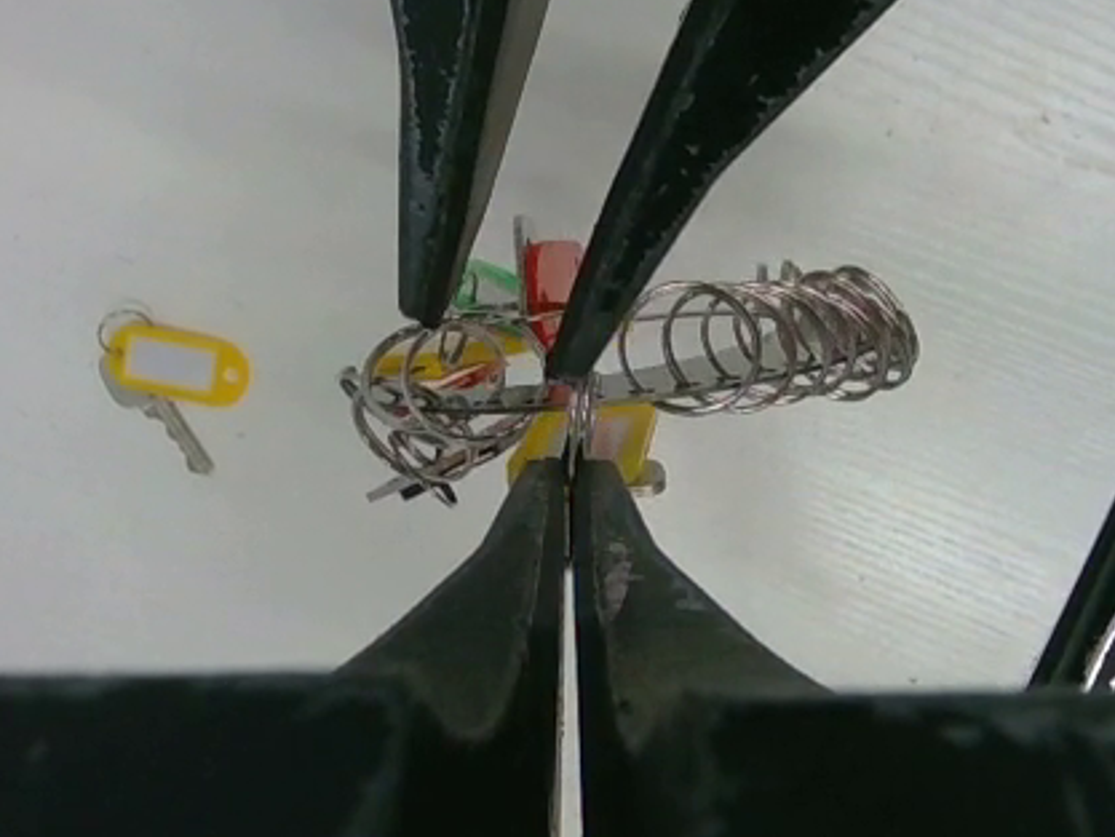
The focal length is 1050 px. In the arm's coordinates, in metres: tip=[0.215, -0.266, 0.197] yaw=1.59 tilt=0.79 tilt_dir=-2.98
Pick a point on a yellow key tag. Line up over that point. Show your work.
Yellow key tag: at (169, 362)
Where the gripper would land: (662, 343)
Offset right in the image ≈ -0.163 m
Offset up in the image ≈ -0.007 m
Image right, in the arm's axes = (cos(yaw), sin(yaw)) = (cos(1.59), sin(1.59)) = (-0.019, 1.000)
Image up, in the arm's axes = (-sin(yaw), cos(yaw)) = (-1.000, -0.019)
Move = offset right × image right + offset up × image up = -0.163 × (-0.019, 1.000) + (-0.007) × (-1.000, -0.019) = (0.010, -0.163) m
New position = tip + move = (0.215, -0.266) + (0.010, -0.163) = (0.225, -0.429) m
Distance to move = √(0.010² + (-0.163)²) = 0.163 m
Lined up to begin with (within 0.02 m)? 0.163 ≥ 0.02, so no
